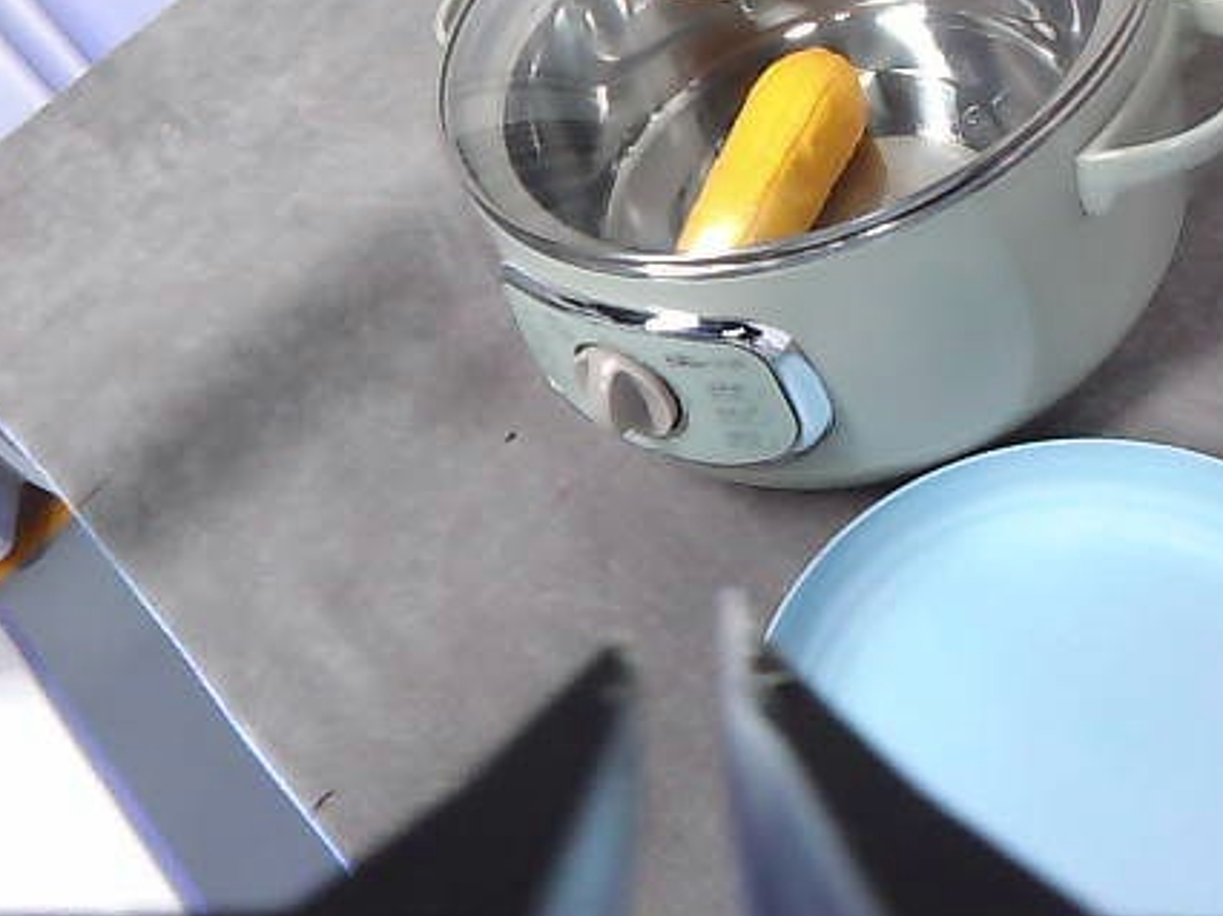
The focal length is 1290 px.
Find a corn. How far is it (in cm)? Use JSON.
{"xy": [776, 153], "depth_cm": 46.4}
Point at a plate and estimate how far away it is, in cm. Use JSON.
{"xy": [1123, 696], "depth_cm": 39.0}
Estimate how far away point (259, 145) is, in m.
0.725
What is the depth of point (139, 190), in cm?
73.5
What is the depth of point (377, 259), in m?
0.636
